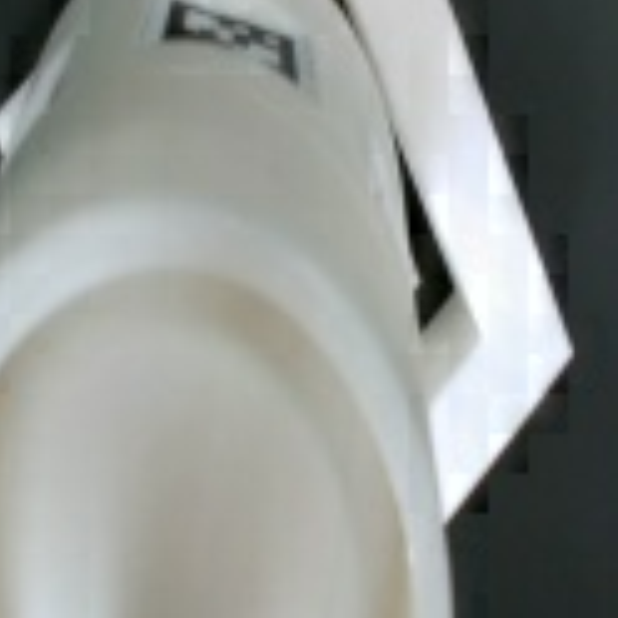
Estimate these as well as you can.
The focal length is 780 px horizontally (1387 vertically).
- camera depth of the shade @ 186,396: 9.1 cm
- pixel 555,555 farther than pixel 122,565 by: 16.5 cm
- pixel 451,351 depth from viewpoint: 22.0 cm
- depth at pixel 456,57: 20.2 cm
- pixel 441,451 depth value: 21.9 cm
- pixel 286,52 camera distance: 12.2 cm
- measured depth of pixel 480,555: 25.7 cm
